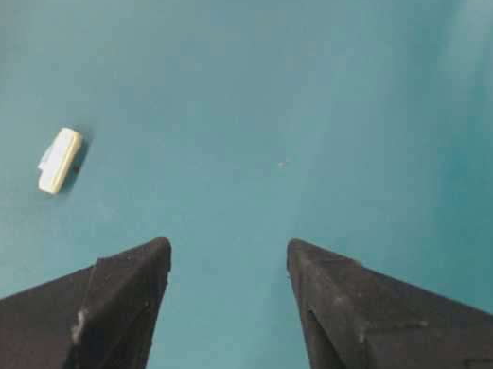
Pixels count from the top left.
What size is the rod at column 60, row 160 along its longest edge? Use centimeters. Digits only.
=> 2.5
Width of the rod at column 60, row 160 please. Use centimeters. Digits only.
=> 1.4
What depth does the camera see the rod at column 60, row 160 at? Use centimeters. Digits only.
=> 21.9
